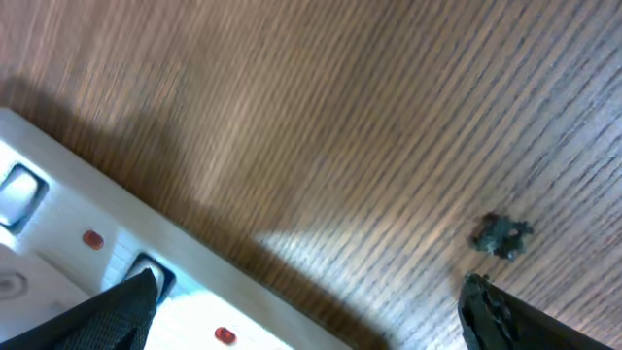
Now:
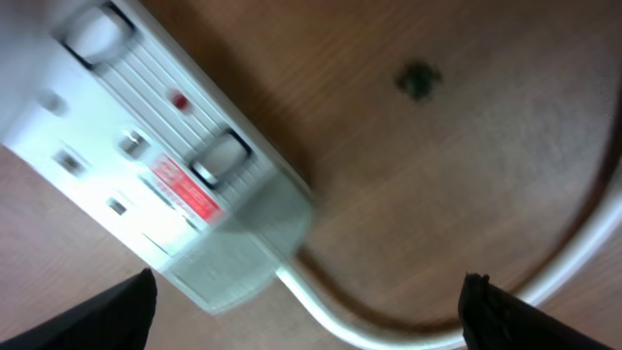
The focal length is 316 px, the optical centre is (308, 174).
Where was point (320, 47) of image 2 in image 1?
[365, 228]
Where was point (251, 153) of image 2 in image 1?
out of view
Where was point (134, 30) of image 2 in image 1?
[173, 279]
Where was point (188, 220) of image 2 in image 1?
out of view
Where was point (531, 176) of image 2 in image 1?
out of view
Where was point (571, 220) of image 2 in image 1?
out of view
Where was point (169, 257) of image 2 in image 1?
out of view
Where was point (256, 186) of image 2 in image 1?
out of view
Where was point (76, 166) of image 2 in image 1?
out of view
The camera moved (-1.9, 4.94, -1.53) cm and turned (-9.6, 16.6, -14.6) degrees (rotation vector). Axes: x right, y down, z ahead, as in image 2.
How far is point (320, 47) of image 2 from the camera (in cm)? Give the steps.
Match in image 1: (365, 228)
Lens distortion: small
Without the rotation = (365, 228) rotated by (9.6, -16.6, 14.6) degrees = (265, 175)
Parallax in y = 175 − 47 = 128 px
Pixels from centre = 175 − 174 = 1 px
Depth = (focal length × move down − pixels from centre × move ahead) ÷ parallax = (316 × 4.94 − 1 × (-1.53)) ÷ 128 = (1561.04 − (-1.53)) ÷ 128 = 1562.57 ÷ 128 = 12.2 cm
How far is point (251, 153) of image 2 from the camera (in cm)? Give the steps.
Match in image 1: out of view, so can't triangulate
Estimated depth ≈ 11.5 cm
